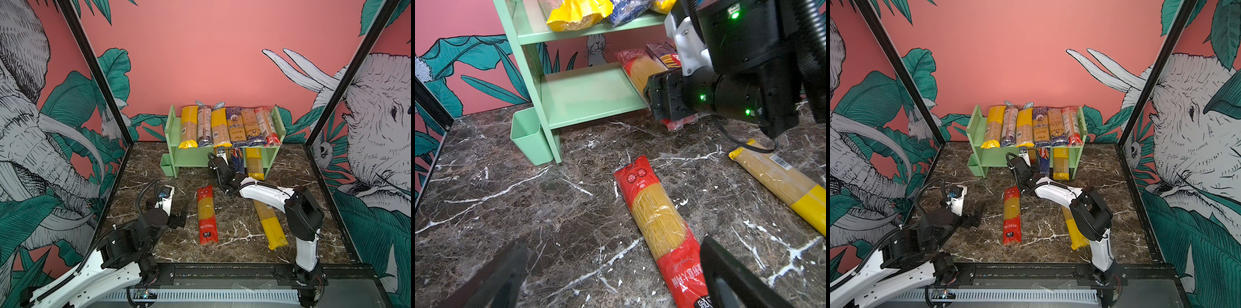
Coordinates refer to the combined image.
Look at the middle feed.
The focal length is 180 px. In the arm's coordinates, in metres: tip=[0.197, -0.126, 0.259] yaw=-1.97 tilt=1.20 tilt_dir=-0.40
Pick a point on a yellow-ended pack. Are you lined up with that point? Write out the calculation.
Yellow-ended pack: at (800, 195)
Going straight down, the gripper lands at: (612, 293)
Offset right in the picture ≈ 0.373 m
Offset up in the picture ≈ 0.132 m
Picture right, in the arm's axes = (cos(yaw), sin(yaw)) = (cos(-1.97), sin(-1.97)) = (-0.389, -0.921)
Picture up, in the arm's axes = (-sin(yaw), cos(yaw)) = (0.921, -0.389)
Move = offset right * picture right + offset up * picture up = 0.373 * (-0.389, -0.921) + 0.132 * (0.921, -0.389) = (-0.024, -0.395) m
Target = tip + move = (0.197, -0.126) + (-0.024, -0.395) = (0.173, -0.521) m
Distance to move = sqrt((-0.024)^2 + (-0.395)^2) = 0.396 m
Lined up (within 0.02 m)? 0.396 >= 0.02, so no
